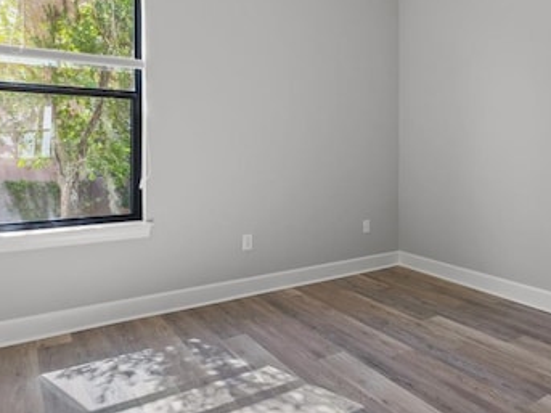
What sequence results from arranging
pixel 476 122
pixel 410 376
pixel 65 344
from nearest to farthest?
pixel 410 376, pixel 65 344, pixel 476 122

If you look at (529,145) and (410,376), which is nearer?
(410,376)

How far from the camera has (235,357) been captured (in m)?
2.69

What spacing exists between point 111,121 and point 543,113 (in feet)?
9.80

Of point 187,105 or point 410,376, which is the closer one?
point 410,376

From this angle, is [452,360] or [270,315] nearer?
[452,360]

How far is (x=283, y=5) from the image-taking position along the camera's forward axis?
361cm

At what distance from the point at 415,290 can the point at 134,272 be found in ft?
6.90

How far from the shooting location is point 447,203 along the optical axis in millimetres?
3856

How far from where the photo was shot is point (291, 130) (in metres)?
3.79

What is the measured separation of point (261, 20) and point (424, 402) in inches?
112

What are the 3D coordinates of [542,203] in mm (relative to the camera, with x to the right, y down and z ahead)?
(1912, -21, 3100)

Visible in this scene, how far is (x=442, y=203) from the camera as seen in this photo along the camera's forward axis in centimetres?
390

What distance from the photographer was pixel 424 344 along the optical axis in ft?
8.92

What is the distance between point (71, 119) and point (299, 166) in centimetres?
170

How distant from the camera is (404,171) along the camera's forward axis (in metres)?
4.32

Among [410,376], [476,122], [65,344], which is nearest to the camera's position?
[410,376]

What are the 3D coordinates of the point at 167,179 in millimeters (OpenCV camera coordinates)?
(-726, -207, 3319)

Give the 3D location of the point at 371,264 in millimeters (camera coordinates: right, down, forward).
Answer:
(915, 524, 4300)

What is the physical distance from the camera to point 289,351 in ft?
8.96

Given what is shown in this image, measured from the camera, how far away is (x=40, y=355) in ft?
9.24

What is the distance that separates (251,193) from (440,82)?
6.25 ft

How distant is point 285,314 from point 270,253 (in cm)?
63
